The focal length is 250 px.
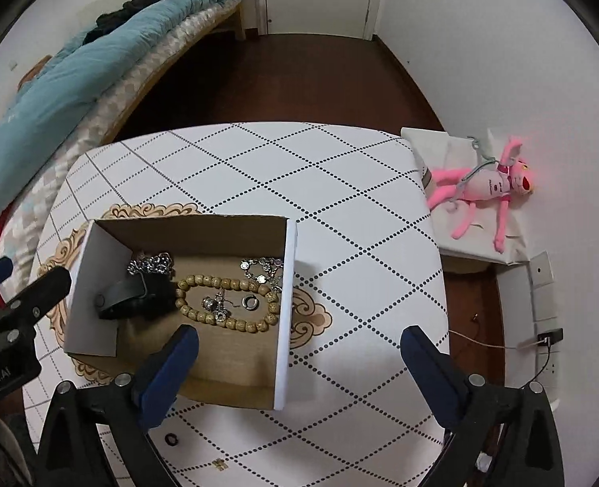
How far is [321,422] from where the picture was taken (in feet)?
0.54

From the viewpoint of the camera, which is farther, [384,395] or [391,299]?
[391,299]

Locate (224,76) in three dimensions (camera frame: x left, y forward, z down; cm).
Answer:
(42.9, 112.7, -96.5)

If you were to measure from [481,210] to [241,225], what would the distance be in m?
0.69

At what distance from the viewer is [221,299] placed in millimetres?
200

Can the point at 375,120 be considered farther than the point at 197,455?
Yes

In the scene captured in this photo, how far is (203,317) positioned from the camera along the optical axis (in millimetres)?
190

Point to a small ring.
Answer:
(169,439)

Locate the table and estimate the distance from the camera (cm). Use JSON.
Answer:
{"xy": [340, 178], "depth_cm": 26.1}

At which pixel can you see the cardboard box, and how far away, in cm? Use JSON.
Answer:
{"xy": [286, 305], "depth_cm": 13.5}

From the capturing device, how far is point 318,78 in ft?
3.67

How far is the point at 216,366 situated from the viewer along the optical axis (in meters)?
0.18

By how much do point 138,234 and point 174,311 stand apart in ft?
0.25

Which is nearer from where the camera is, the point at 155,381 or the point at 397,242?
the point at 155,381

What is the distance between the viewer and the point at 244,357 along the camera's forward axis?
18.3 centimetres

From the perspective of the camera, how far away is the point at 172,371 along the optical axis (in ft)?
0.24

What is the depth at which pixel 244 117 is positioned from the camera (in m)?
0.96

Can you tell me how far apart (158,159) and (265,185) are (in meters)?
0.16

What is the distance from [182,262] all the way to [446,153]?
0.75 metres

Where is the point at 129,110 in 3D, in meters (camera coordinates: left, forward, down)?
(0.450, 0.468, -0.363)
